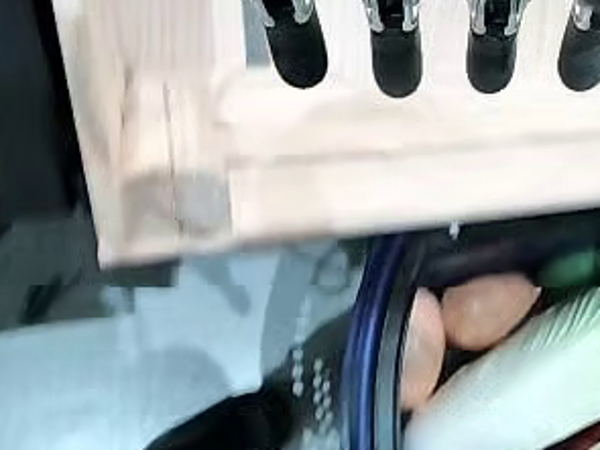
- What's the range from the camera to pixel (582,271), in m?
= 0.454
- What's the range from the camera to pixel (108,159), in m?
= 0.224
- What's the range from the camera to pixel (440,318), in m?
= 0.467
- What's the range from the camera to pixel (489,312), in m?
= 0.463
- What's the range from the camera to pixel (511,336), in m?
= 0.451
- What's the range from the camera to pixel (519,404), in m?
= 0.405
